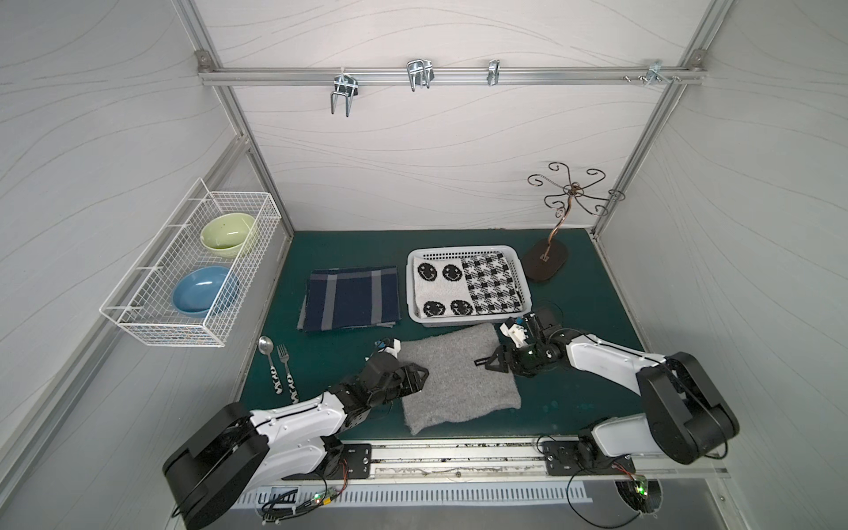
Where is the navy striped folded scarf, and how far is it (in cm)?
(334, 298), 101.3 cm
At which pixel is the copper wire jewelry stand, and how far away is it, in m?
(544, 259), 1.124 m
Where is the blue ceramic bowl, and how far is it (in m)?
(201, 291), 0.669 m
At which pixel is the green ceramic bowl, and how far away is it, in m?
(225, 235), 0.746 m
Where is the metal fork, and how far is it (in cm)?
(283, 354), 91.9 cm
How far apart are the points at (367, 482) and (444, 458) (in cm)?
18.1
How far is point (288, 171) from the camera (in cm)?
105.0
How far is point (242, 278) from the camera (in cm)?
66.1
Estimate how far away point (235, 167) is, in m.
0.87
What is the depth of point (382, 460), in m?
0.76
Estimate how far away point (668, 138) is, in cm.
91.4
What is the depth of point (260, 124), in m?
0.94
